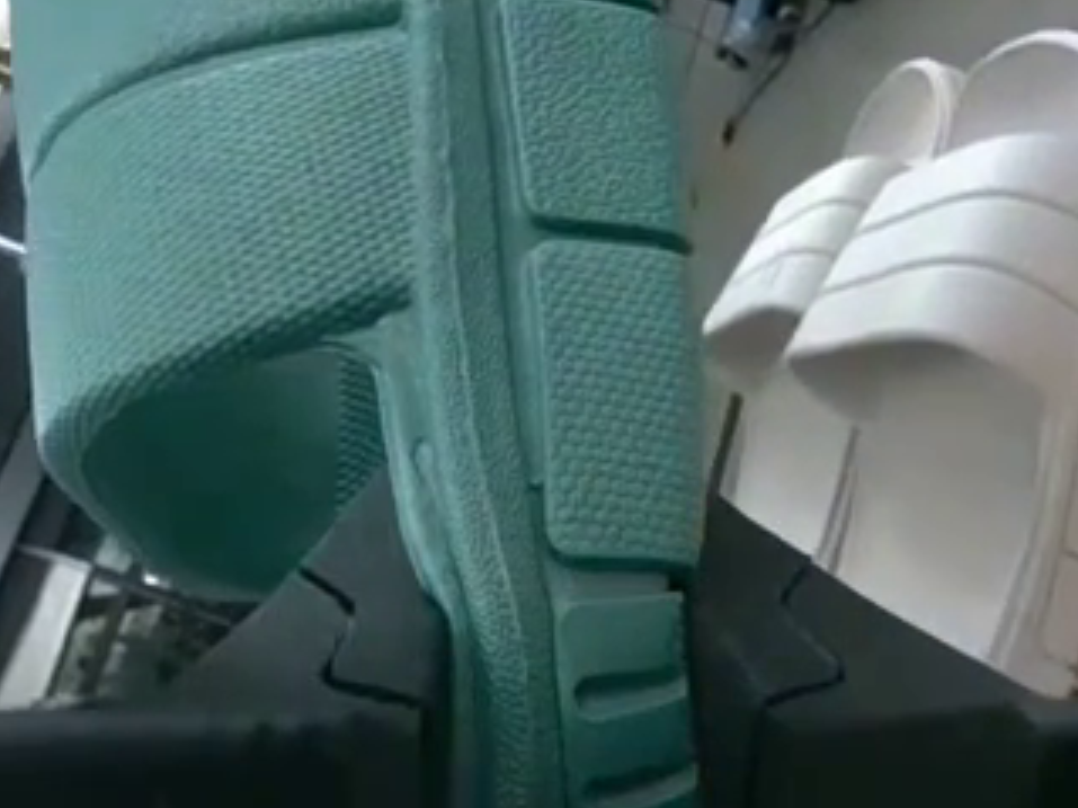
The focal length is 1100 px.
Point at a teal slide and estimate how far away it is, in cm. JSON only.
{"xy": [349, 92], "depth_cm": 8.6}
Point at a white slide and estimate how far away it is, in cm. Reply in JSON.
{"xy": [941, 312], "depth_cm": 29.0}
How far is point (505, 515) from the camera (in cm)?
7.3
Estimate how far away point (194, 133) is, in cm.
8.9
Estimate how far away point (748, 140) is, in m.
4.173
